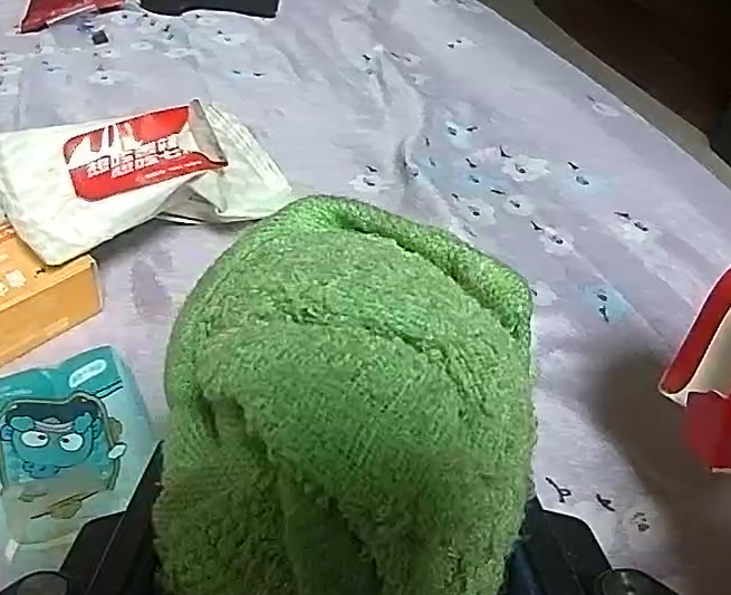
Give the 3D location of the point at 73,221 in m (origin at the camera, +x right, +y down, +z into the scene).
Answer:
(-0.111, -0.029, 0.244)

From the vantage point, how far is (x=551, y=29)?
2740 millimetres

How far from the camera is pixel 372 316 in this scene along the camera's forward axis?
9.0 centimetres

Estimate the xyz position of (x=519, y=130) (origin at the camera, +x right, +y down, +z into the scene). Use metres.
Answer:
(0.091, -0.098, 0.388)

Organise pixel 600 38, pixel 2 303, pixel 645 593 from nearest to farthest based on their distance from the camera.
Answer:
pixel 645 593
pixel 2 303
pixel 600 38

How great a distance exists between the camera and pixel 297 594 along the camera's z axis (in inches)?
3.20

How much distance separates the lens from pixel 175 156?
10.46 inches

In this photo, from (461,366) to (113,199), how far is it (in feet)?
0.665

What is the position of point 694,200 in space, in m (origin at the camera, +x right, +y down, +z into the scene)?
(0.183, -0.053, 0.347)

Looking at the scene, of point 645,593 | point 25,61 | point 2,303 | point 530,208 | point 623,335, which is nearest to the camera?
point 645,593

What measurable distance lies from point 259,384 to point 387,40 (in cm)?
43.9

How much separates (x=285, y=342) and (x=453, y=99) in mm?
352

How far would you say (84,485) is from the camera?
6.92 inches

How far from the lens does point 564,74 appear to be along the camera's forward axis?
0.459 m

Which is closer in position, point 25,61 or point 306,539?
point 306,539

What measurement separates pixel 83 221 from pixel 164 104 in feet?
0.525

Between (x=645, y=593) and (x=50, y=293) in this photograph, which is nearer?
(x=645, y=593)

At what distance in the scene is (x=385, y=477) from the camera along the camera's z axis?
0.080 metres

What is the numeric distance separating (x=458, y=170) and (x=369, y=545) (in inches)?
11.46

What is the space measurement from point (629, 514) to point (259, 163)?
8.16 inches

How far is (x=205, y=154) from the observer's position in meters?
0.266

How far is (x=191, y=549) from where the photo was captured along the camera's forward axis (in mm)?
82

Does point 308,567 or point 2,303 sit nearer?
point 308,567
